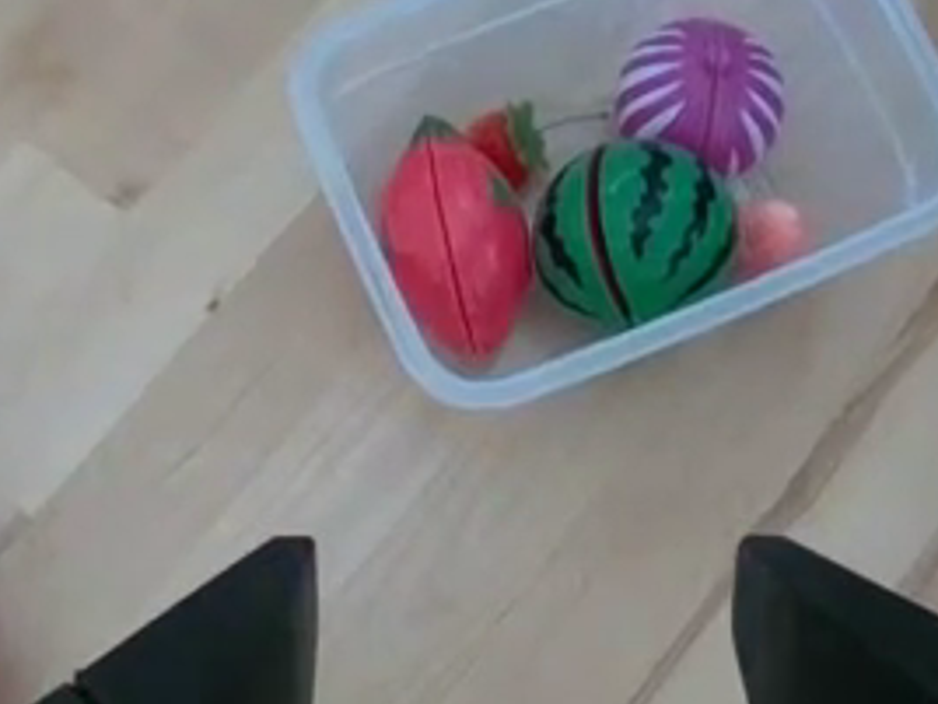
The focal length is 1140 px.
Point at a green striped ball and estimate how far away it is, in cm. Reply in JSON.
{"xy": [631, 229], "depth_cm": 33.0}
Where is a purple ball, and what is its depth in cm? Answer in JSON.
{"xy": [701, 92], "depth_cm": 36.0}
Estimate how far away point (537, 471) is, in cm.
37.6
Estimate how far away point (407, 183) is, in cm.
35.0
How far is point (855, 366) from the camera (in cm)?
38.5
